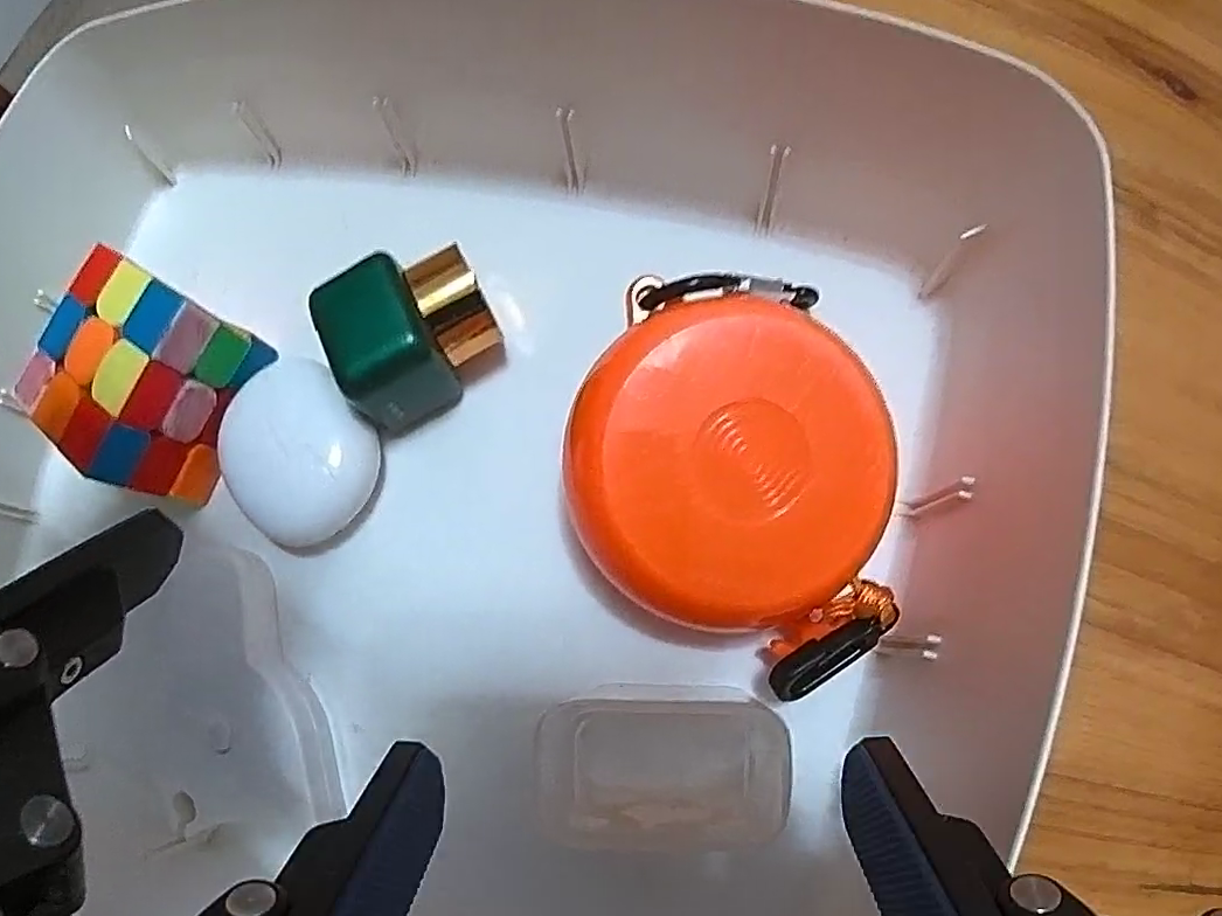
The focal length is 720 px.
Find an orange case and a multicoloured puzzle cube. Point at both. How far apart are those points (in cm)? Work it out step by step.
Orange case: at (728, 448), depth ~ 14.6 cm
Multicoloured puzzle cube: at (131, 379), depth ~ 14.5 cm
Difference across the image ~ 15.0 cm
Depth difference = 14.6 - 14.5 = 0.1 cm
Straight-line distance = sqrt(difference across the image**2 + depth difference**2) = sqrt(15.0**2 + 0.1**2) = 15.0 cm
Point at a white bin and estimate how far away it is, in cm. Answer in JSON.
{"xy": [578, 125], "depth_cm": 17.1}
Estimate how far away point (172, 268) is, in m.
0.206
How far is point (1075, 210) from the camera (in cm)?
11.6
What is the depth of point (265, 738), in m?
0.170
